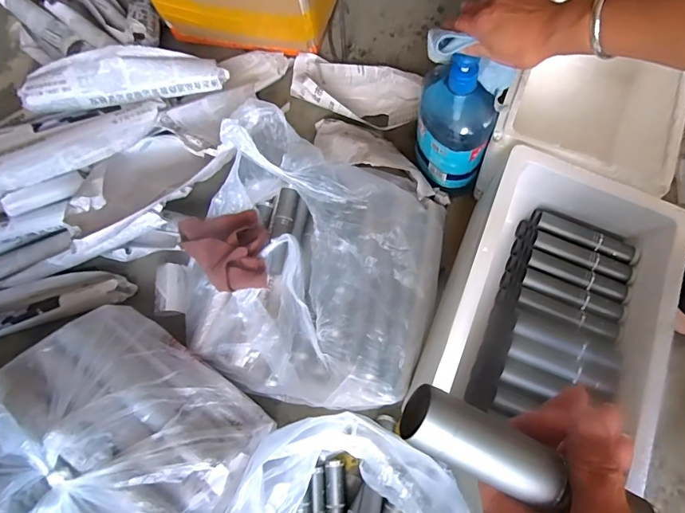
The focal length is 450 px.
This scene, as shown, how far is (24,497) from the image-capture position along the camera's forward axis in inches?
19.83

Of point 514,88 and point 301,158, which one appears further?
point 301,158

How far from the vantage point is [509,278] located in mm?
566

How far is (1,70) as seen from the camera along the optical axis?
2.845 feet

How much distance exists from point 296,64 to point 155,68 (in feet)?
0.740

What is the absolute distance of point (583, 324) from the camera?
0.506 metres

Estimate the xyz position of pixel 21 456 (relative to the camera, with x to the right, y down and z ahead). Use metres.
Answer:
(-0.332, 0.209, 0.504)

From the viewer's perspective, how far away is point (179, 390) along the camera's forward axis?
0.554m

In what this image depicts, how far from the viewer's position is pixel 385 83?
0.765 meters

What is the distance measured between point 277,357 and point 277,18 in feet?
1.767

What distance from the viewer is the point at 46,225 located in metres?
0.667

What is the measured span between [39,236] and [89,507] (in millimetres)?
389

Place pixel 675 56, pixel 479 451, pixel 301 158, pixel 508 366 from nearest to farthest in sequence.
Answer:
pixel 479 451, pixel 675 56, pixel 508 366, pixel 301 158

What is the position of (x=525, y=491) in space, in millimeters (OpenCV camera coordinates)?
(80, 102, 188)

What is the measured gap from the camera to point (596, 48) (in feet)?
1.217

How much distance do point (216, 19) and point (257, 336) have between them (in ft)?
1.726

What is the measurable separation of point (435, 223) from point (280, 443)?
1.185 feet

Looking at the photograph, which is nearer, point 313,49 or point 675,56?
point 675,56

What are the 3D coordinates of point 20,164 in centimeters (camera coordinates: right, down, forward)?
(-41.4, -11.9, 62.7)

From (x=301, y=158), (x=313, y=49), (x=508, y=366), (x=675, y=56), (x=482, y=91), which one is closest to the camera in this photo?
(x=675, y=56)

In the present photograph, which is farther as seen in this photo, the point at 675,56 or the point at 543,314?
the point at 543,314

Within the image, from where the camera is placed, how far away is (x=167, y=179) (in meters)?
0.704

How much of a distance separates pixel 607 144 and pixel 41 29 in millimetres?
954
